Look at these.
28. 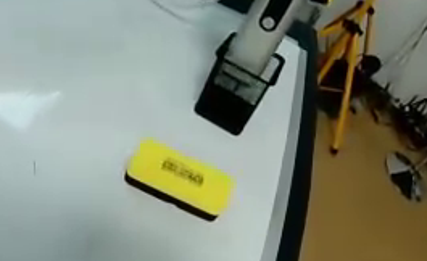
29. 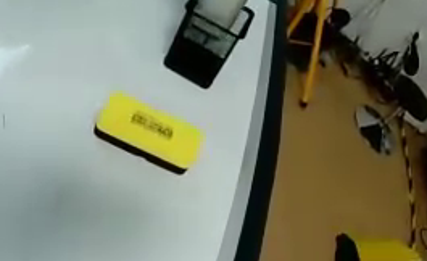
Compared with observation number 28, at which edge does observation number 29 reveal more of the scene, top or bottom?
bottom
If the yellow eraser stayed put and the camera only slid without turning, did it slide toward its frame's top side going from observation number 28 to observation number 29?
no
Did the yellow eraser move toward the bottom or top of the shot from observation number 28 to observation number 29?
top
